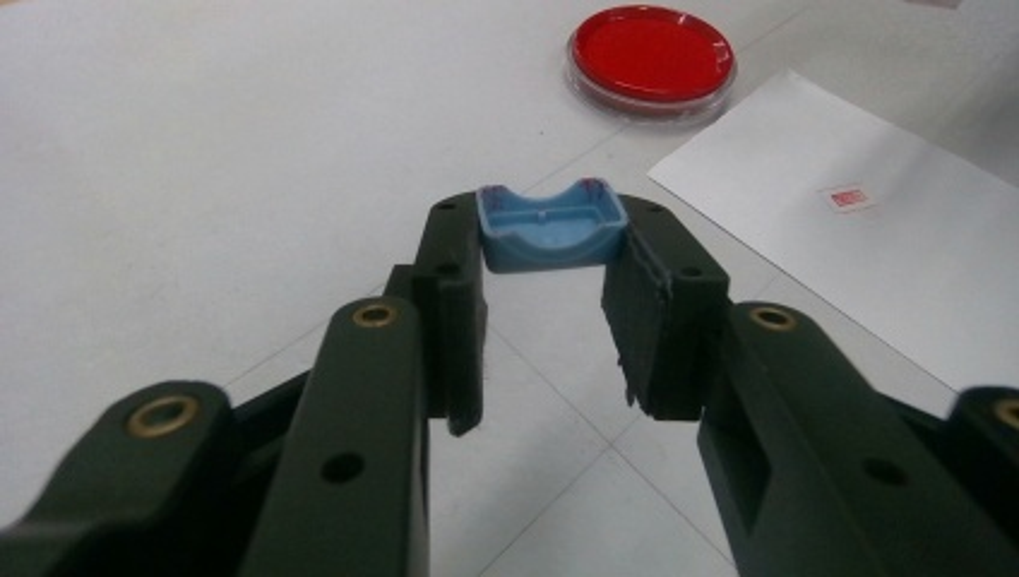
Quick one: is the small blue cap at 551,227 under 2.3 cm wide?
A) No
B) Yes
B
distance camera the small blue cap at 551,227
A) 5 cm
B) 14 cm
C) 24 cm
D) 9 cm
D
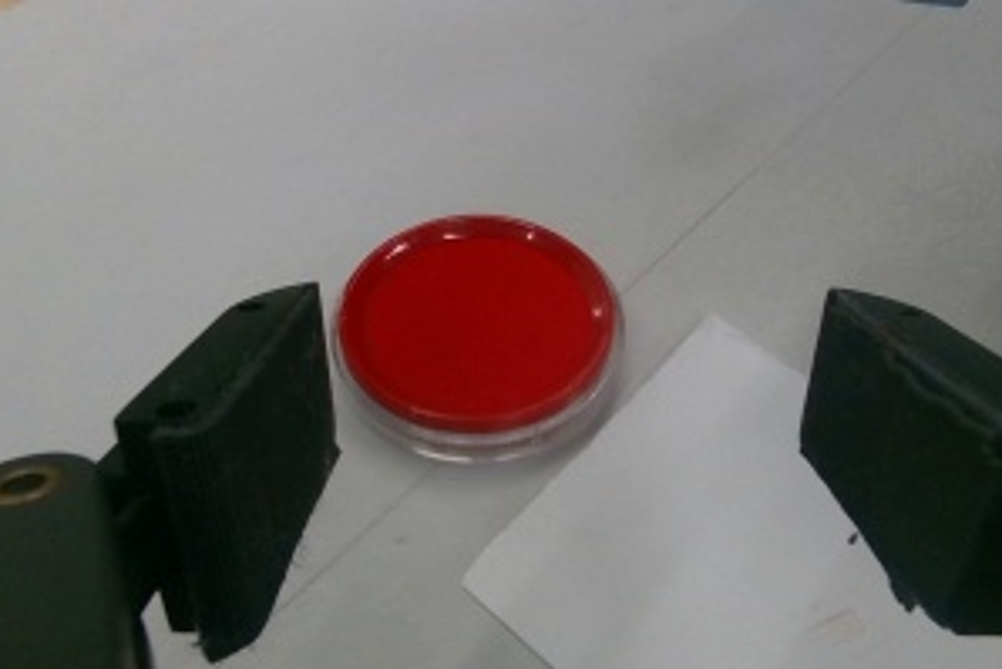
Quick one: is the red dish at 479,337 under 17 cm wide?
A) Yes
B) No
A
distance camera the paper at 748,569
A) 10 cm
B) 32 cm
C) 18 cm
C
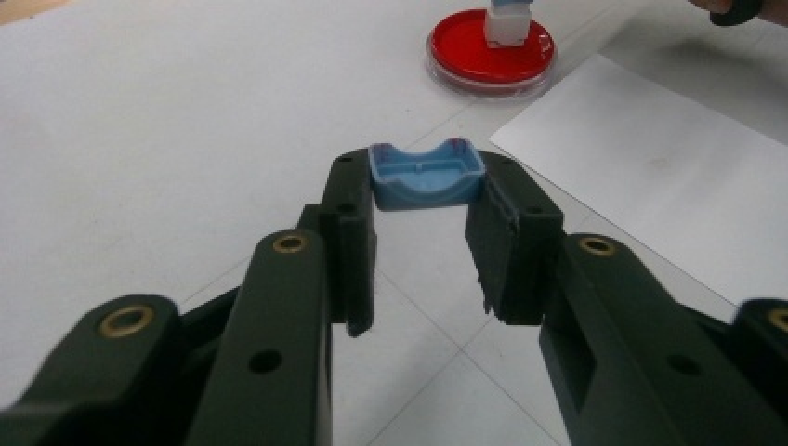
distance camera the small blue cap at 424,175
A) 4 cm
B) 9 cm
B
